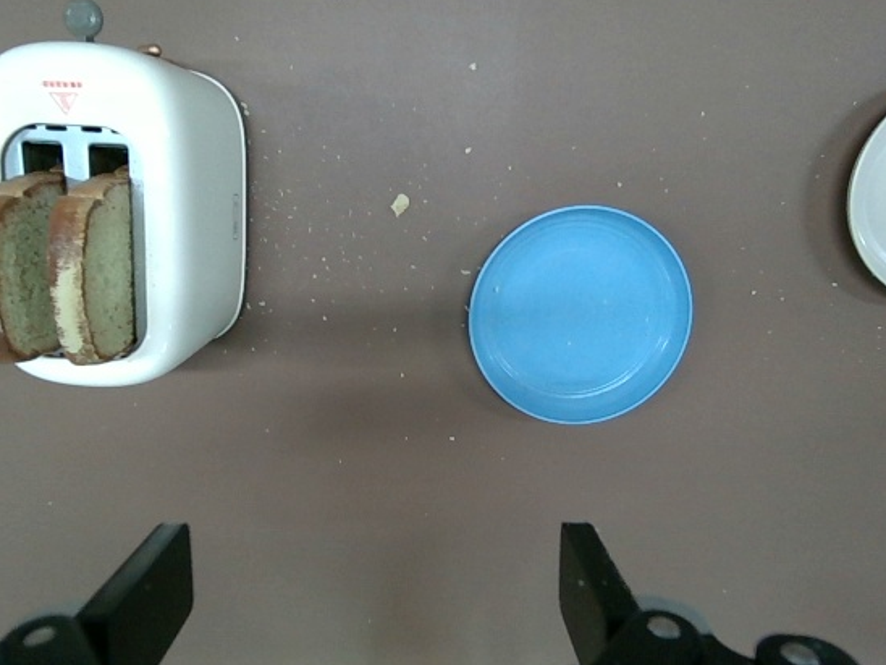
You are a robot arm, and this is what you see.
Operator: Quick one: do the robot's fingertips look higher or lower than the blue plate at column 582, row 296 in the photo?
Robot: The robot's fingertips are lower in the photo.
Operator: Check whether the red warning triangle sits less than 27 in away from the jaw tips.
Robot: yes
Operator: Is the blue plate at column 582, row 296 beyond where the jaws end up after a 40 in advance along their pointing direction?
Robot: no
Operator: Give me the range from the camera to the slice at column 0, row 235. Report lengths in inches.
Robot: Roughly 13.2 in.
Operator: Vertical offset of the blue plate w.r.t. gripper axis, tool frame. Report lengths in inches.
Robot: 1.2 in up relative to the gripper axis.
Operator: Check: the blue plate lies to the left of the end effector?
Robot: no
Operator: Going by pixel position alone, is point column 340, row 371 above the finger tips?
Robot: Yes.
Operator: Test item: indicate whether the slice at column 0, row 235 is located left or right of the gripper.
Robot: I'd say left.
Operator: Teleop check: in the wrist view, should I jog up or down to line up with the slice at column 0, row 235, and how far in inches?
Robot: Go 3.2 in up.
